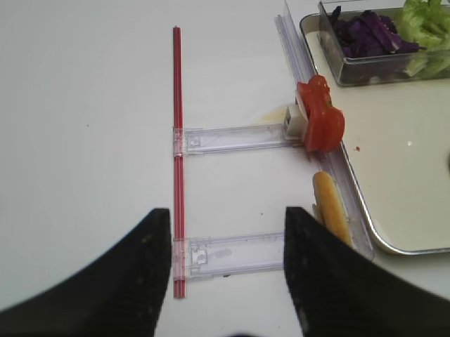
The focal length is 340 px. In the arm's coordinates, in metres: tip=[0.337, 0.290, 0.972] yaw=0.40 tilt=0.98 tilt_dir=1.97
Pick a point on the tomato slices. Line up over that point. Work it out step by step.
Tomato slices: at (322, 121)
Spot straight below the gripper: (225, 329)
Offset right in the picture ≈ 0.102 m
Offset up in the picture ≈ 0.183 m
Picture right, in the arm's axes = (cos(yaw), sin(yaw)) = (cos(0.40), sin(0.40)) = (0.921, 0.389)
Picture up, in the arm's axes = (-sin(yaw), cos(yaw)) = (-0.389, 0.921)
Move = offset right × picture right + offset up × picture up = 0.102 × (0.921, 0.389) + 0.183 × (-0.389, 0.921) = (0.023, 0.208) m
Goal = tip + move = (0.337, 0.290) + (0.023, 0.208) = (0.360, 0.498) m
Length of the move = √(0.023² + 0.208²) = 0.209 m
Lined up already (within 0.02 m)? 0.209 ≥ 0.02, so no
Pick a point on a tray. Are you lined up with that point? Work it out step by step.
Tray: at (394, 242)
Spot straight below the gripper: (225, 329)
Offset right in the picture ≈ 0.166 m
Offset up in the picture ≈ 0.074 m
Picture right, in the arm's axes = (cos(yaw), sin(yaw)) = (cos(0.40), sin(0.40)) = (0.921, 0.389)
Picture up, in the arm's axes = (-sin(yaw), cos(yaw)) = (-0.389, 0.921)
Move = offset right × picture right + offset up × picture up = 0.166 × (0.921, 0.389) + 0.074 × (-0.389, 0.921) = (0.124, 0.133) m
Goal = tip + move = (0.337, 0.290) + (0.124, 0.133) = (0.461, 0.423) m
Length of the move = √(0.124² + 0.133²) = 0.182 m
Lined up (within 0.02 m)? 0.182 ≥ 0.02, so no
